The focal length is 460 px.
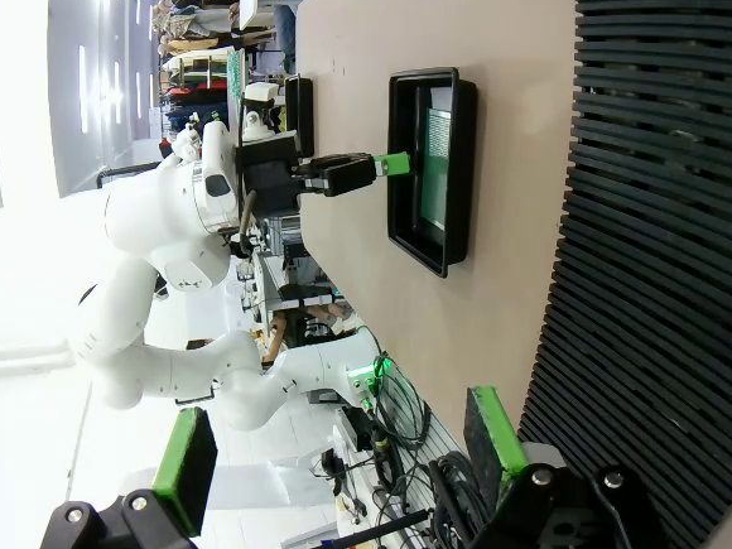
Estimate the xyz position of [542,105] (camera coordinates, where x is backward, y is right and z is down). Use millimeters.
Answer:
(-299, 127, -123)

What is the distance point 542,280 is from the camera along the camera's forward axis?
0.33 meters

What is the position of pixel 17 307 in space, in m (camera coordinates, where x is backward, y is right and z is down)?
(-3.511, -3.389, 0.291)

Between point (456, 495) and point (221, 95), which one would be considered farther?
point (221, 95)

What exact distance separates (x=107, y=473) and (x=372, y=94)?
3.53 metres

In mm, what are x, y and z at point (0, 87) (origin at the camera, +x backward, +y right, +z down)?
(-2801, -3160, -1661)

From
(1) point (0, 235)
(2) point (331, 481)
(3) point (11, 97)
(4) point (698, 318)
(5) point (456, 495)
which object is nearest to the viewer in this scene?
(4) point (698, 318)

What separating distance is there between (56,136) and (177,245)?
410.5 cm

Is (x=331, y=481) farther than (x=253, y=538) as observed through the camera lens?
No

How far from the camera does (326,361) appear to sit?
3.516 feet

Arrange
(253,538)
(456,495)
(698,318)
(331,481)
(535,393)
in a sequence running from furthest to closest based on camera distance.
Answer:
(253,538) > (331,481) > (456,495) > (535,393) > (698,318)

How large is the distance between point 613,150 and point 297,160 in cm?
32.8

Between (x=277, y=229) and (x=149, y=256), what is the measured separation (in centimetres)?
218.2

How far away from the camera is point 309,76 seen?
0.89m

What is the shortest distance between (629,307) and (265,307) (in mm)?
2568

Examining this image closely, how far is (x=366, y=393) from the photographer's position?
3.566 feet

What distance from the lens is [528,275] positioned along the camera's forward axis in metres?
0.34

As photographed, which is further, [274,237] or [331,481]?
[274,237]

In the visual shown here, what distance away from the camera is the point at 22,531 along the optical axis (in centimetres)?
221.5

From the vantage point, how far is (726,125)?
15.1 cm

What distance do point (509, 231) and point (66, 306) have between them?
4521 millimetres

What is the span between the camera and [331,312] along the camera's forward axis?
3.37 metres

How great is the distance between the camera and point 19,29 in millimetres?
2689
